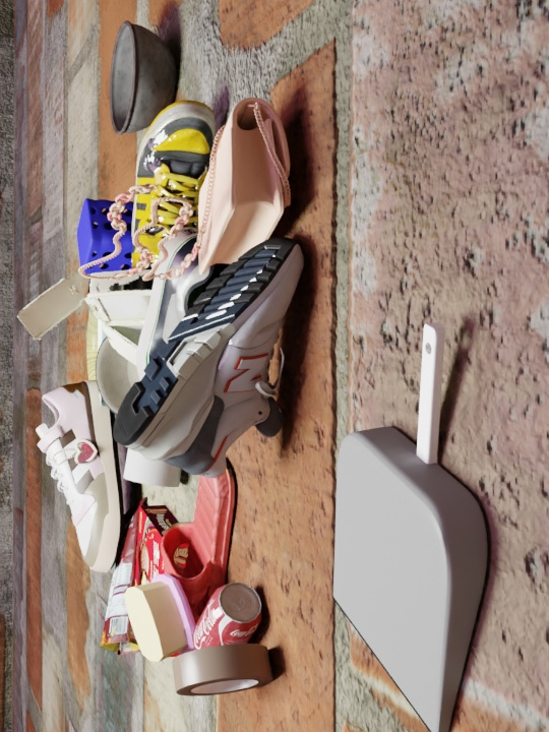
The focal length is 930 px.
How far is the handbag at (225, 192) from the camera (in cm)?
86.5
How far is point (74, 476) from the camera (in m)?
1.350
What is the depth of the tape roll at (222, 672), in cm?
89.8
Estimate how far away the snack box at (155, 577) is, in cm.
121.2
